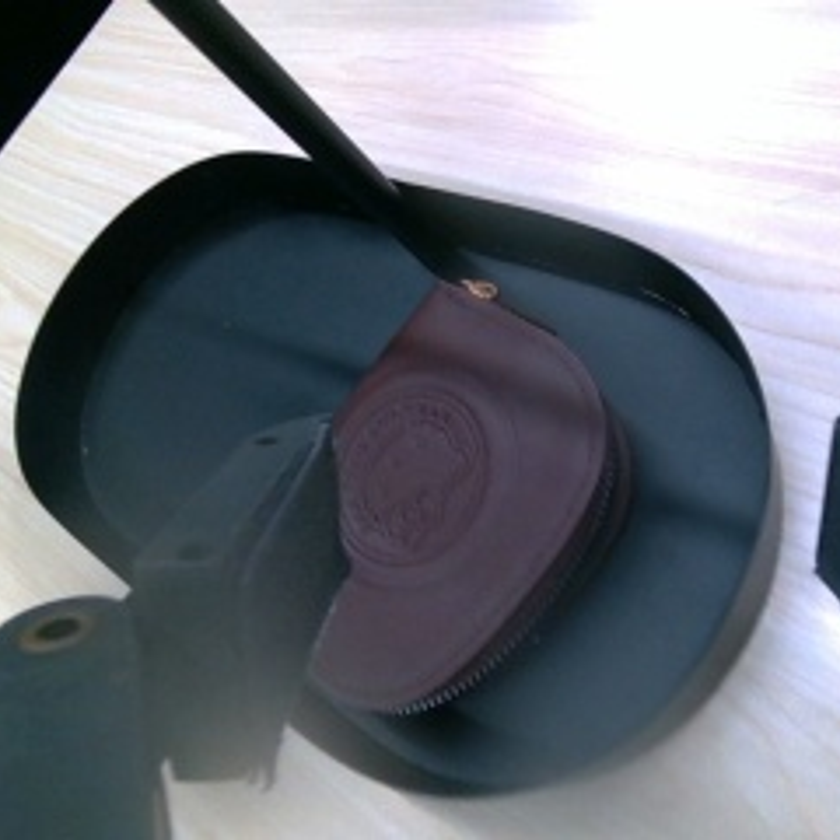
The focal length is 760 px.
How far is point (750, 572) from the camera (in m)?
0.16
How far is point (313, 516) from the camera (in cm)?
8.9
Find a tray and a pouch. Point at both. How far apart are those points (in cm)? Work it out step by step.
Tray: at (173, 351), depth: about 30.8 cm
Pouch: at (474, 502), depth: about 18.7 cm
Gap in the image plane: about 13.7 cm
Depth gap = 30.8 - 18.7 = 12.1 cm
Distance = sqrt(gap in the image plane^2 + depth gap^2) = sqrt(13.7^2 + 12.1^2) = 18.3 cm
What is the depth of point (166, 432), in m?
0.29
